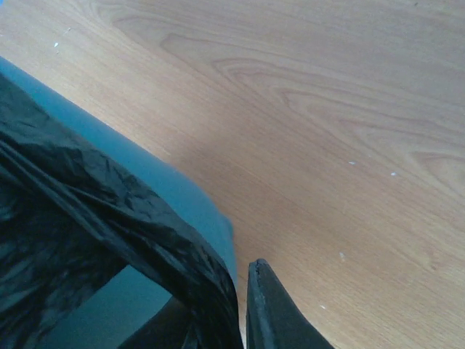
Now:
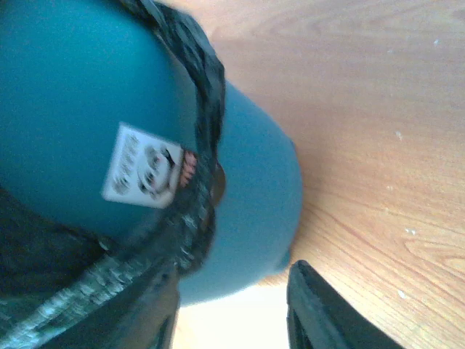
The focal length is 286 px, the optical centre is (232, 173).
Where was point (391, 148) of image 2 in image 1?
[332, 268]
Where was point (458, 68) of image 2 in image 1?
[405, 210]
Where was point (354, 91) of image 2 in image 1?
[310, 190]
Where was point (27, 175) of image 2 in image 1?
moved
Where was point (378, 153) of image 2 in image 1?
[319, 268]
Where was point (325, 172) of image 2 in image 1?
hidden
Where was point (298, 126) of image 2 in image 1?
[244, 204]
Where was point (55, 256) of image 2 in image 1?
on the gripper
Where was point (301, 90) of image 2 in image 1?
[256, 164]
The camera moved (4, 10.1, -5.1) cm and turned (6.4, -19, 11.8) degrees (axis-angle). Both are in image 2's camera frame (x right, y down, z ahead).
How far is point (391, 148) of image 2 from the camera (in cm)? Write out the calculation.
In image 1: (332, 268)
Lens distortion: small
Corrected for the turn = (332, 268) rotated by (-6.4, 19, -11.8) degrees = (494, 290)
Shift in y = 290 - 148 = 142 px
Pixels from centre = 290 - 173 = 117 px
Depth = (focal length * move down - pixels from centre * move ahead) / shift = (286 * 10.1 - 117 * (-5.1)) / 142 = (2888.6 - (-596.7)) / 142 = 3485.3 / 142 = 24.5 cm
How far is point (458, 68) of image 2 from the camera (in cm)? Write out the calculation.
In image 1: (405, 210)
Lens distortion: small
Corrected for the turn = (405, 210) rotated by (-6.4, 19, -11.8) degrees = (590, 200)
Shift in x = 590 - 458 = 132 px
Pixels from centre = 590 - 232 = 358 px
Depth = (focal length * move right - pixels from centre * move ahead) / shift = (286 * 4 - 358 * (-5.1)) / 132 = (1144 - (-1825.8)) / 132 = 2969.8 / 132 = 22.5 cm
